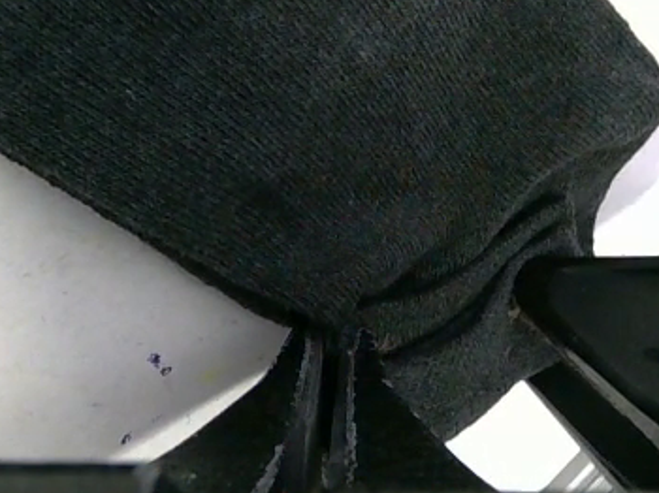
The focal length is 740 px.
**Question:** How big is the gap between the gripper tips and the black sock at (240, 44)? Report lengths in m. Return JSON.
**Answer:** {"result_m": 0.065}

